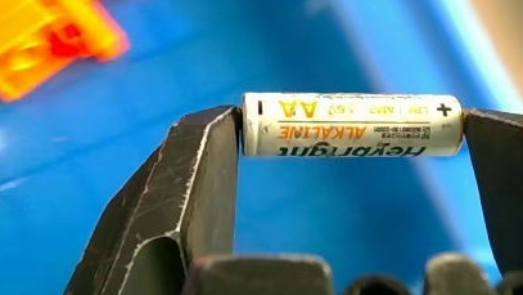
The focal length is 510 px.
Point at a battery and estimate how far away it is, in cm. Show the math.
Position in the image: (352, 126)
Edge pixels: (243, 124), (463, 124)
Apparent size = 463 - 243 = 220 px
Real size ≈ 4.6 cm
Distance from the camera = focal length × real size / apparent size = 510 × 4.6 / 220 = 10.7 cm
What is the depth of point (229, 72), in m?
0.199
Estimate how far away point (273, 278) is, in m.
0.053
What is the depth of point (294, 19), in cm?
20.7
